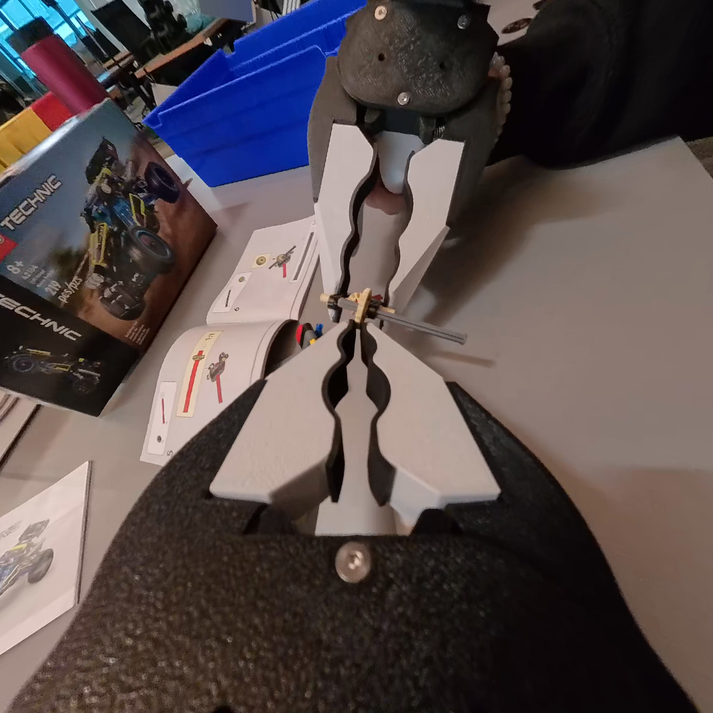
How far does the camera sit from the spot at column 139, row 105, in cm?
Depth: 389.7 centimeters.
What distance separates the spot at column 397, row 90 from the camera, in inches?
Looks like 5.8 inches.
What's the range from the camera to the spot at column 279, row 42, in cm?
About 44.3 centimeters from the camera.
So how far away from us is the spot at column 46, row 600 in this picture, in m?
About 0.194 meters from the camera.
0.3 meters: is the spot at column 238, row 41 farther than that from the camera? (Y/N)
Y
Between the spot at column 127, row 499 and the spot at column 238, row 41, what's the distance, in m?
Around 0.631 meters, point to point.
